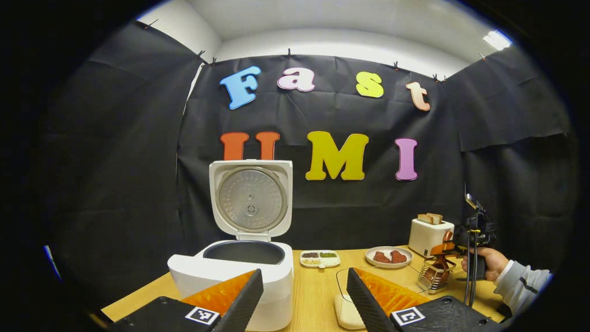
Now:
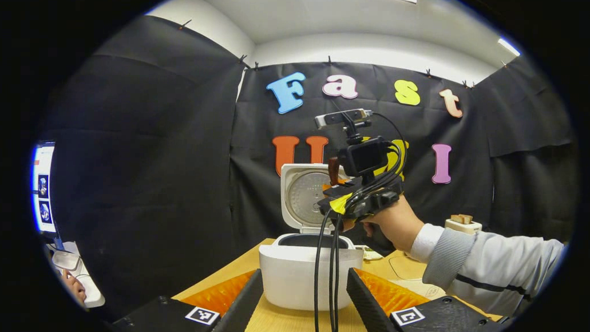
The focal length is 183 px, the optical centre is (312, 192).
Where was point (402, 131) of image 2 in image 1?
[362, 125]
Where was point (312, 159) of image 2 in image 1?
[262, 157]
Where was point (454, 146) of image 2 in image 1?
[420, 140]
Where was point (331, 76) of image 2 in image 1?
[288, 69]
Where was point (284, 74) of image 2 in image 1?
[240, 69]
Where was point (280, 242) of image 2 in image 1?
[207, 251]
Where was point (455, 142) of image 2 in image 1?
[421, 136]
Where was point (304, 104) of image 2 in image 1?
[256, 98]
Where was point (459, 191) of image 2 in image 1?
[426, 188]
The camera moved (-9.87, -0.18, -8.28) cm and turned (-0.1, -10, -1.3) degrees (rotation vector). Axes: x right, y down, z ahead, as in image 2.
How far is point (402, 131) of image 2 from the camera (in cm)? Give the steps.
Same point in image 1: (362, 125)
Lens distortion: too large to triangulate
Estimated depth ≈ 94.7 cm
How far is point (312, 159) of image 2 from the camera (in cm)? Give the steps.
Same point in image 1: (262, 157)
Lens distortion: too large to triangulate
Estimated depth ≈ 101.4 cm
